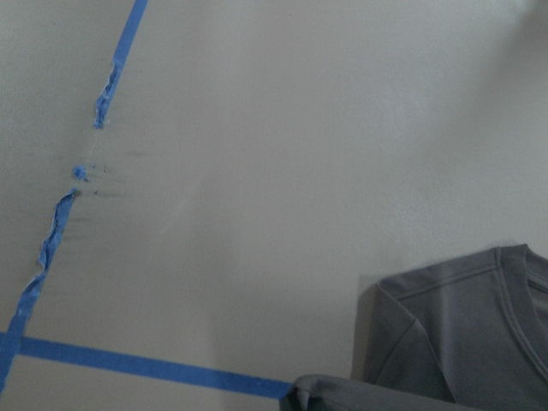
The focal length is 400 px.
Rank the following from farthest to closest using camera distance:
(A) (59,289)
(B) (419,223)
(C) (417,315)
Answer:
(B) (419,223)
(C) (417,315)
(A) (59,289)

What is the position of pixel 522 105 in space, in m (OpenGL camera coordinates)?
(0.211, 0.087, -0.337)

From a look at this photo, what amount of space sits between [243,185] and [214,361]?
0.12 meters

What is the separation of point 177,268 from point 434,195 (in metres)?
0.19

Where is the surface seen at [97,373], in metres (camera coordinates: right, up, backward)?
(-0.101, -0.094, -0.226)

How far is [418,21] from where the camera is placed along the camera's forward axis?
0.35m

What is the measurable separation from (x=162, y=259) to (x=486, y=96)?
292 mm

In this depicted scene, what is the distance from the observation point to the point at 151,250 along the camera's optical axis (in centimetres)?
25.4

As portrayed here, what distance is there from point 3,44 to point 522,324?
1.371ft

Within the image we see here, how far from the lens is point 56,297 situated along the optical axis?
23.7cm

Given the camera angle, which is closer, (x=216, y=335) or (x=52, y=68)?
(x=216, y=335)

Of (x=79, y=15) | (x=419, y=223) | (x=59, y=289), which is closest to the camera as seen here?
(x=59, y=289)

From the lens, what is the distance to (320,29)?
336mm

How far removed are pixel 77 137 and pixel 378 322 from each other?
237mm

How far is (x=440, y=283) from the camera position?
0.881ft

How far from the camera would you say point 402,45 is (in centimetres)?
34.2

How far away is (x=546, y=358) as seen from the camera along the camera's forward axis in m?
0.26

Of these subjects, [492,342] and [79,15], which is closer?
[492,342]

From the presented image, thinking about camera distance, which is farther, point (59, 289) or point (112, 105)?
point (112, 105)

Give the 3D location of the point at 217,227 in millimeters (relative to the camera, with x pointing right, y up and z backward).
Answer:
(-38, -13, -265)

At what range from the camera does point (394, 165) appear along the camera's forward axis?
0.30 metres

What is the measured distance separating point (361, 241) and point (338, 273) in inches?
1.15

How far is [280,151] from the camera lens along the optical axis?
291 mm
